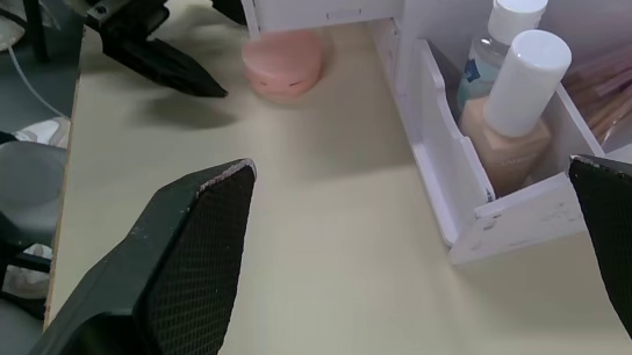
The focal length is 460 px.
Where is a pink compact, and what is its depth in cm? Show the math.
Pixel: (282, 62)
Endpoints: (245, 72), (321, 61)
Size in the image = sqrt((321 - 245)^2 + (72 - 61)^2) = 77 px
Physical size: about 5.1 cm
Distance from the camera = focal length * physical size / size in the image = 460 * 5.1 / 77 = 30.5 cm
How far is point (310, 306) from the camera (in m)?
0.241
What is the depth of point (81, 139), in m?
0.294
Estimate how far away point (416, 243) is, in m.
0.263
